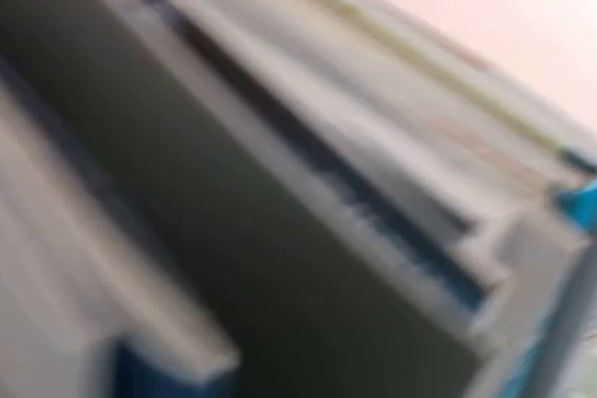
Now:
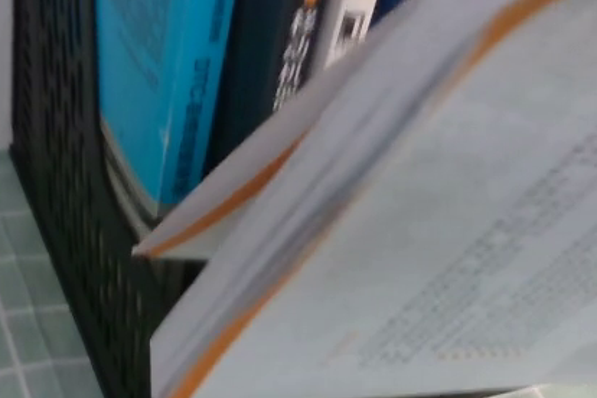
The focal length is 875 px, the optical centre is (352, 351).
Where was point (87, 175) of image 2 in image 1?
out of view
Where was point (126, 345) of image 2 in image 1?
out of view
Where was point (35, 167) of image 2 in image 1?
out of view
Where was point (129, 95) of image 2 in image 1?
out of view
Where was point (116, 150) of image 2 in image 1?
out of view
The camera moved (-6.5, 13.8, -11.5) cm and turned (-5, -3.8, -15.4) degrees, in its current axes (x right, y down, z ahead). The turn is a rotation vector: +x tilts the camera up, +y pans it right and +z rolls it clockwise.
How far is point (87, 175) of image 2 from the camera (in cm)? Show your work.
In image 1: out of view, so can't triangulate
Depth by eye: about 43.2 cm
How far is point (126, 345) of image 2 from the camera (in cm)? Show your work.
In image 1: out of view, so can't triangulate
Depth by eye: about 42.1 cm
